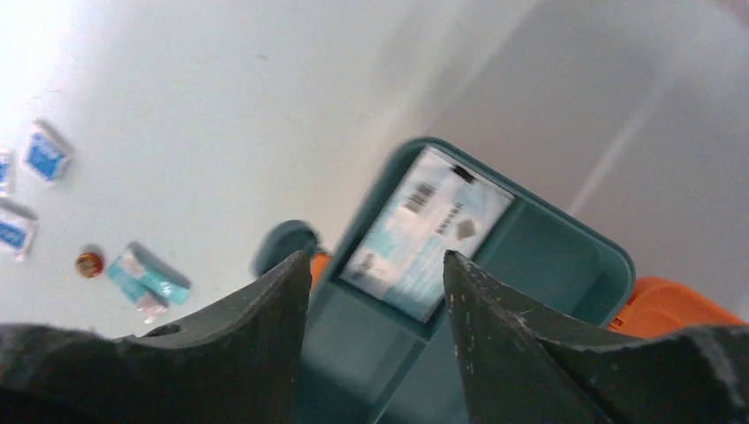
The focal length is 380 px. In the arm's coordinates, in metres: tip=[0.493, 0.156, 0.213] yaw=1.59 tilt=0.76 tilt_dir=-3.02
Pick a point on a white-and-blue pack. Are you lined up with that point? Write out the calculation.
White-and-blue pack: at (48, 155)
Going straight down, the gripper lands at: (389, 225)
Error right in the picture ~ -0.345 m
Error up in the picture ~ 0.044 m
Picture right, in the arm's axes = (cos(yaw), sin(yaw)) = (cos(1.59), sin(1.59)) = (-0.019, 1.000)
Picture up, in the arm's axes = (-sin(yaw), cos(yaw)) = (-1.000, -0.019)
Move = error right * picture right + error up * picture up = -0.345 * (-0.019, 1.000) + 0.044 * (-1.000, -0.019) = (-0.037, -0.346) m
Target = tip + move = (0.493, 0.156) + (-0.037, -0.346) = (0.456, -0.190) m
Length of the move = sqrt((-0.037)**2 + (-0.346)**2) = 0.348 m
Lined up (within 0.02 m)? 0.348 >= 0.02, so no
